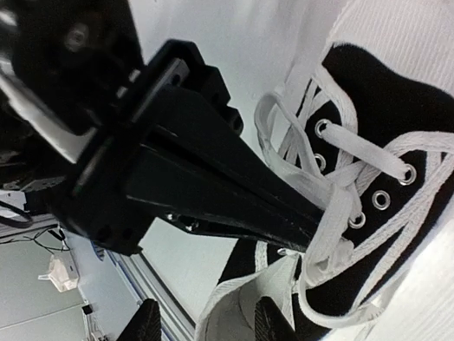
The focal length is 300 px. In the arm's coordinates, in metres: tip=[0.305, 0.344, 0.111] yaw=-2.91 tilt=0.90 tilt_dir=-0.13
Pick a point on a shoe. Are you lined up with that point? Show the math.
Shoe: pixel (383, 147)
Where the gripper would land if it went straight down: (353, 219)
Error right in the image ≈ 0.027 m
Error up in the image ≈ 0.052 m
Image right, in the arm's axes = (cos(yaw), sin(yaw)) = (cos(-2.91), sin(-2.91)) = (-0.973, -0.230)
Image up, in the arm's axes = (-sin(yaw), cos(yaw)) = (0.230, -0.973)
Move = error right × image right + error up × image up = 0.027 × (-0.973, -0.230) + 0.052 × (0.230, -0.973) = (-0.014, -0.057) m
Target = tip + move = (0.305, 0.344) + (-0.014, -0.057) = (0.291, 0.287) m
Distance to move = √((-0.014)² + (-0.057)²) = 0.059 m
Lined up (within 0.02 m)? 0.059 ≥ 0.02, so no
